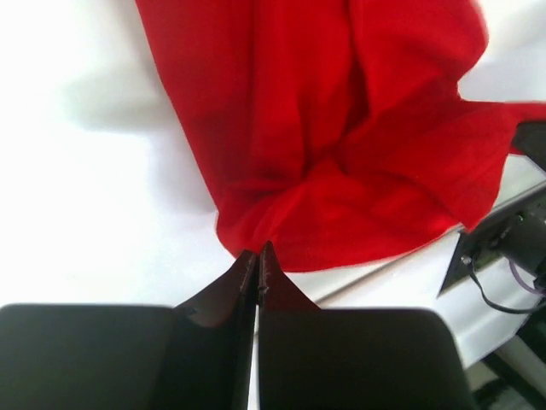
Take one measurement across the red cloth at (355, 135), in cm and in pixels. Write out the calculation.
Actual size: about 18.4 cm
Edges: (186, 135), (513, 135)
Size in the image = 513 - 186 = 327 px
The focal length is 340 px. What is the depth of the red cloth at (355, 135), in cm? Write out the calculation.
Distance from the camera = focal length * actual size / size in the image = 340 * 18.4 / 327 = 19.1 cm
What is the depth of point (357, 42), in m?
0.17
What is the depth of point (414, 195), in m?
0.18
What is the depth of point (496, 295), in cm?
58.9
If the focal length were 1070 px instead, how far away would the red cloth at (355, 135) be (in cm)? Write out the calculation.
Distance from the camera = focal length * actual size / size in the image = 1070 * 18.4 / 327 = 60.2 cm
